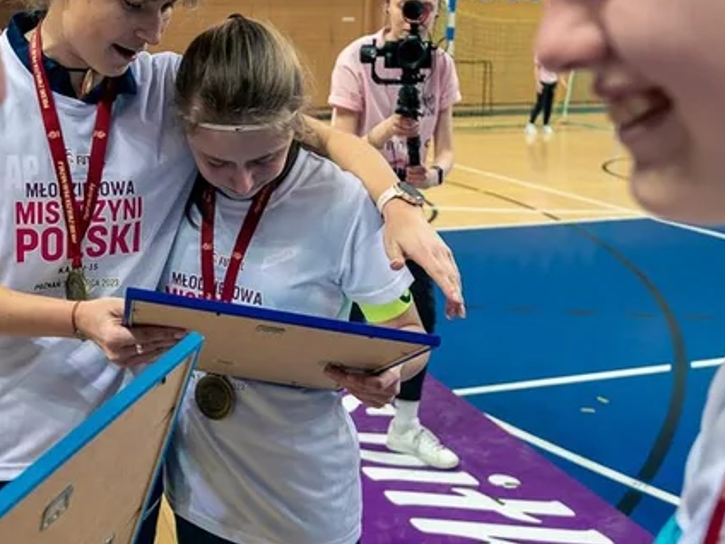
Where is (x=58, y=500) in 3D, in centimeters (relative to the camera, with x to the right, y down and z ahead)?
(-31, 24, 95)

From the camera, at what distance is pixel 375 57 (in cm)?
418

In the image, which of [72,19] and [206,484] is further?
[206,484]

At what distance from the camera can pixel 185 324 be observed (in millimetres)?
1577

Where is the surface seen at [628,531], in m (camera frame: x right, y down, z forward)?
(0.84, 0.84, 3.31)

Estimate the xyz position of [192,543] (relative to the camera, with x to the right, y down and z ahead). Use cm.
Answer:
(-36, 57, 197)

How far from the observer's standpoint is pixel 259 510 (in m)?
1.90

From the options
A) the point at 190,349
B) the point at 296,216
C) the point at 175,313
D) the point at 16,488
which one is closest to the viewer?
the point at 16,488

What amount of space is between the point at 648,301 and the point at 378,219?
439 centimetres

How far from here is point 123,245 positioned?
1781mm

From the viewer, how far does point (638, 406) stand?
4.46 metres

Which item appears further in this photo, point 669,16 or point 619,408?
point 619,408

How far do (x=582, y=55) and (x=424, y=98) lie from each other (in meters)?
3.65

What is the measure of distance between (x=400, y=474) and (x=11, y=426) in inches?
85.2

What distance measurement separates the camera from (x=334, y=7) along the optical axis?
15844mm

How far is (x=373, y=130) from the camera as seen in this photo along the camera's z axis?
4152mm

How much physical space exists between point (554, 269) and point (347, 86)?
9.81ft

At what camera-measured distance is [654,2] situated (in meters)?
0.61

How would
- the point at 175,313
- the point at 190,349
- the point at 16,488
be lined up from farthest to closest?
the point at 175,313 → the point at 190,349 → the point at 16,488

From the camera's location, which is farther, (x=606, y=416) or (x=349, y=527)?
(x=606, y=416)

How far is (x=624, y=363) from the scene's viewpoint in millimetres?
4978

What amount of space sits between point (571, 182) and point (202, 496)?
8.88 m

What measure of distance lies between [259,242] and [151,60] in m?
0.42
